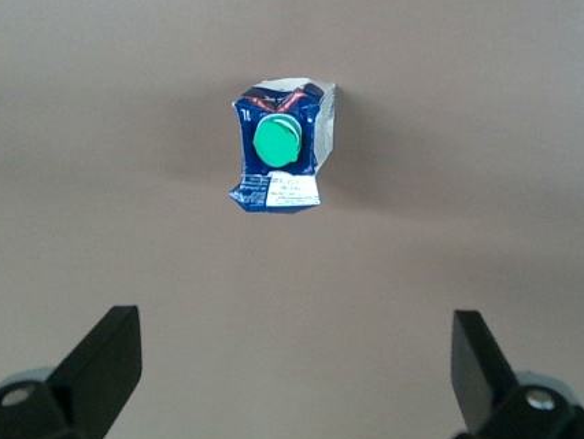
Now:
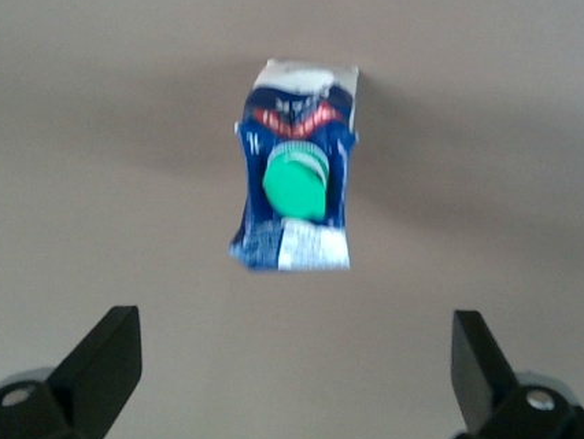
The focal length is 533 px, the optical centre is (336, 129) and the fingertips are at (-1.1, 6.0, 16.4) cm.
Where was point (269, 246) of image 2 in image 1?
[259, 190]
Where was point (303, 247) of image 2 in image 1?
[285, 190]
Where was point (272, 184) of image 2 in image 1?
[260, 142]
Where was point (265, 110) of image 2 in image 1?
[255, 97]
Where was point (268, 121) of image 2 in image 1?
[256, 102]
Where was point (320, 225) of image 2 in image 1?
[297, 175]
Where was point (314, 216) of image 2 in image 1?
[292, 163]
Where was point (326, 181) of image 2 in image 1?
[300, 139]
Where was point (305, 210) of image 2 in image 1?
[285, 160]
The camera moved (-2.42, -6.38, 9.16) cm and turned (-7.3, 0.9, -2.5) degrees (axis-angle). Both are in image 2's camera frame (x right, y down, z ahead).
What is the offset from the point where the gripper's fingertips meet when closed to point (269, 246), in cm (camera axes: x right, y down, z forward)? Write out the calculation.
Match in image 1: (259, 190)
Lens distortion: small
Without the rotation = (259, 190) rotated by (7.3, -0.9, 2.5) degrees = (250, 118)
Parallax in y = 118 - 246 = -128 px
Pixels from centre = 118 - 129 = -11 px
Depth = (focal length * move down - pixels from centre * move ahead) / parallax = (533 * (-6.38) - (-11) * 9.16) / (-128) = (-3400.54 - (-100.76)) / (-128) = -3299.78 / (-128) = 25.8 cm
Right of the camera = (x - centre x) * depth / focal length = (269 - 336) * 25.8 / 533 = -3.2 cm
Down from the camera = (y - centre y) * depth / focal length = (246 - 129) * 25.8 / 533 = 5.7 cm
Offset = (right, down, depth) - fingertips = (-3.2, 5.7, 25.8) - (-1.1, 6.0, 16.4) = (-2.1, -0.3, 9.4) cm
Between the fingers? no
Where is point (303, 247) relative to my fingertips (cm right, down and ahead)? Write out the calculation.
Match in image 1: (285, 190)
Lens distortion: small
Without the rotation = (285, 190) rotated by (7.3, -0.9, 2.5) degrees = (276, 119)
Parallax in y = 119 - 247 = -128 px
Pixels from centre = 119 - 129 = -10 px
Depth = (focal length * move down - pixels from centre * move ahead) / parallax = (533 * (-6.38) - (-10) * 9.16) / (-128) = (-3400.54 - (-91.6)) / (-128) = -3308.94 / (-128) = 25.9 cm
Right of the camera = (x - centre x) * depth / focal length = (303 - 336) * 25.9 / 533 = -1.6 cm
Down from the camera = (y - centre y) * depth / focal length = (247 - 129) * 25.9 / 533 = 5.7 cm
Offset = (right, down, depth) - fingertips = (-1.6, 5.7, 25.9) - (-1.1, 6.0, 16.4) = (-0.5, -0.3, 9.5) cm
Between the fingers? no
